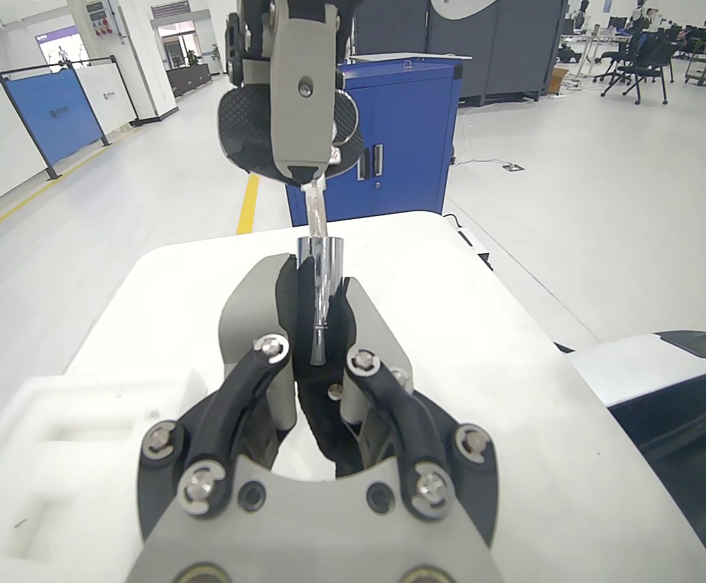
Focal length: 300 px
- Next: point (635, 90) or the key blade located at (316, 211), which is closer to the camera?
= key blade located at (316, 211)
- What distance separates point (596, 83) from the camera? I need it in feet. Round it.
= 16
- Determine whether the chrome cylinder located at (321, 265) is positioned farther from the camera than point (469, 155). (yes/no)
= No.
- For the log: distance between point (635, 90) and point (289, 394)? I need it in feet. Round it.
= 22
